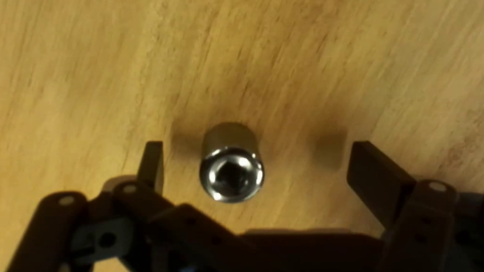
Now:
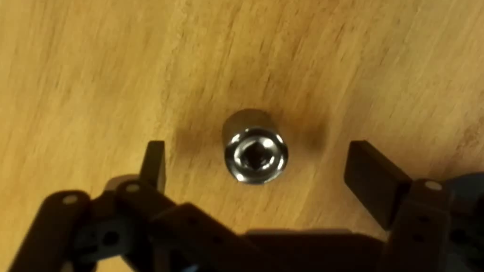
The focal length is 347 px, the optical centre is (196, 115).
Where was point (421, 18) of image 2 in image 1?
[409, 31]
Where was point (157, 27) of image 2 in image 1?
[132, 29]
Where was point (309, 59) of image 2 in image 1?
[289, 68]
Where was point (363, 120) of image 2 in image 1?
[343, 134]
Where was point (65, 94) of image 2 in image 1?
[38, 93]
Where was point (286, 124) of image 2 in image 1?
[264, 134]
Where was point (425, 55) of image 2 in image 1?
[411, 69]
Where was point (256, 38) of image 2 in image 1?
[234, 44]
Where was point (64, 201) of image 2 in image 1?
on the gripper
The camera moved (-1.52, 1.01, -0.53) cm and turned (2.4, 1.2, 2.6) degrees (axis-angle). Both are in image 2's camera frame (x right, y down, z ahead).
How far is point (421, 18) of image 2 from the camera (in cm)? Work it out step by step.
Same point in image 1: (409, 31)
Lens distortion: small
Without the rotation = (409, 31) rotated by (-2.4, -1.2, -2.6) degrees = (394, 38)
Shift in x = 394 − 421 = -27 px
Pixels from centre = 394 − 196 = 198 px
Depth = (focal length × move right − pixels from centre × move ahead) ÷ shift = (347 × (-1.52) − 198 × (-0.53)) ÷ (-27) = (-527.44 − (-104.94)) ÷ (-27) = -422.5 ÷ (-27) = 15.6 cm
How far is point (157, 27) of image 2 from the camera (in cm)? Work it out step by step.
Same point in image 1: (132, 29)
Lens distortion: small
Without the rotation = (132, 29) rotated by (-2.4, -1.2, -2.6) degrees = (122, 47)
Shift in x = 122 − 157 = -35 px
Pixels from centre = 122 − 196 = -74 px
Depth = (focal length × move right − pixels from centre × move ahead) ÷ shift = (347 × (-1.52) − (-74) × (-0.53)) ÷ (-35) = (-527.44 − 39.22) ÷ (-35) = -566.66 ÷ (-35) = 16.2 cm
